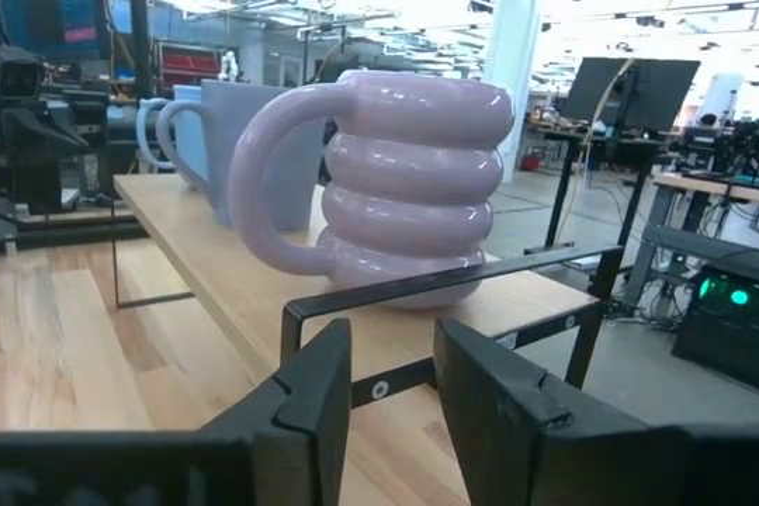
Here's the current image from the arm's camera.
Prompt: Is the purple mug at (x=405, y=177) less than 17 cm away from the gripper tips or not? Yes or no?
Response: yes

